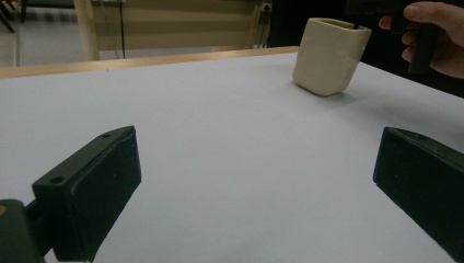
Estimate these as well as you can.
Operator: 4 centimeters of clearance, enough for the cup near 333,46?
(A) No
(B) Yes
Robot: A
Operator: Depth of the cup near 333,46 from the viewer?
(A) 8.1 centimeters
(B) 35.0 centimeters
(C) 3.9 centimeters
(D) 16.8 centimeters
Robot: B
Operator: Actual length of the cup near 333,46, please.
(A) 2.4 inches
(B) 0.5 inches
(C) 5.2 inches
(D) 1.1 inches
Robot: C
